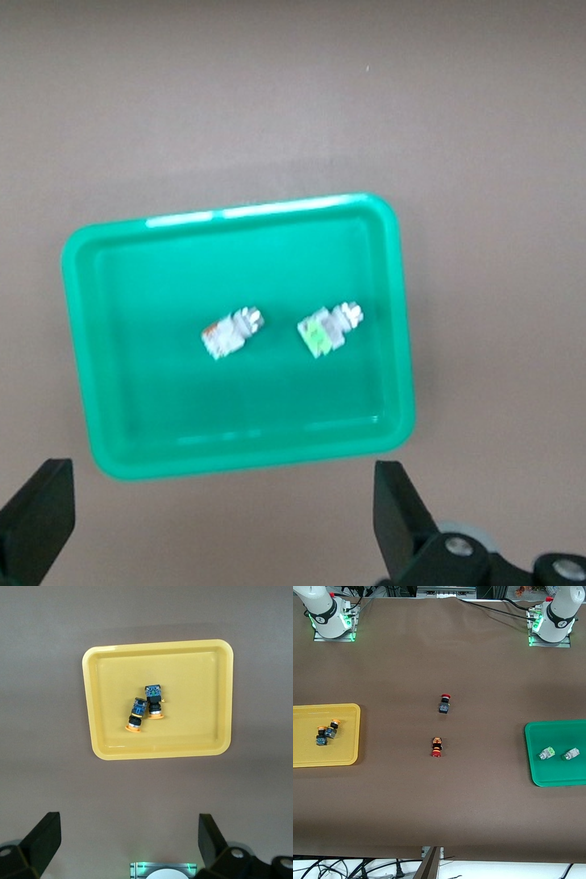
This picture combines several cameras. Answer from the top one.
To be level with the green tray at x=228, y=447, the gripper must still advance 0.36 m.
